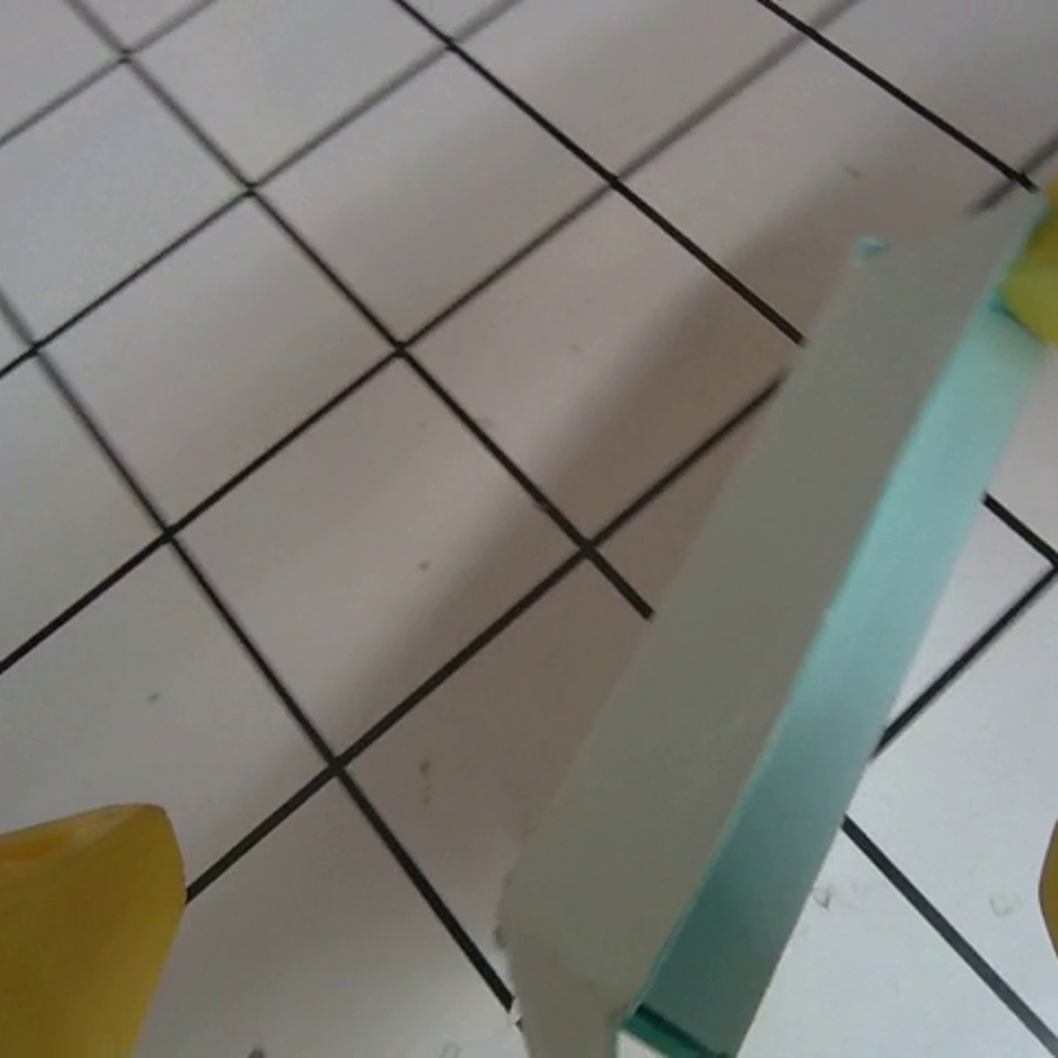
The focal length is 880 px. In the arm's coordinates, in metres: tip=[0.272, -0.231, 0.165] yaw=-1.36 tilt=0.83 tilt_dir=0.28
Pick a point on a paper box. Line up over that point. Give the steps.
Paper box: pixel (781, 706)
Where the gripper would land: (625, 854)
Offset right in the image ≈ 0.022 m
Offset up in the image ≈ 0.019 m
Image right, in the arm's axes = (cos(yaw), sin(yaw)) = (cos(-1.36), sin(-1.36)) = (0.209, -0.978)
Image up, in the arm's axes = (-sin(yaw), cos(yaw)) = (0.978, 0.209)
Move = offset right · image right + offset up · image up = 0.022 · (0.209, -0.978) + 0.019 · (0.978, 0.209) = (0.023, -0.018) m
Goal = tip + move = (0.272, -0.231) + (0.023, -0.018) = (0.295, -0.249) m
Length of the move = √(0.023² + (-0.018)²) = 0.029 m
Lined up to begin with (within 0.02 m)? 0.029 ≥ 0.02, so no
